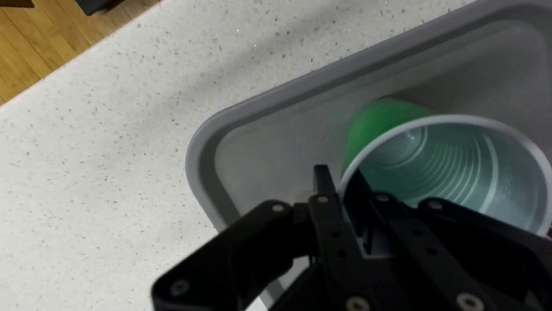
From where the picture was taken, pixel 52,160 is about 27.0 centimeters away.
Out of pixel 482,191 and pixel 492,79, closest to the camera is pixel 482,191.
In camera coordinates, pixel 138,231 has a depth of 30.1 centimeters.
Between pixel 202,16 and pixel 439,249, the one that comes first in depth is pixel 439,249.
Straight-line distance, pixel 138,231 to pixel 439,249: 28.3 centimeters.
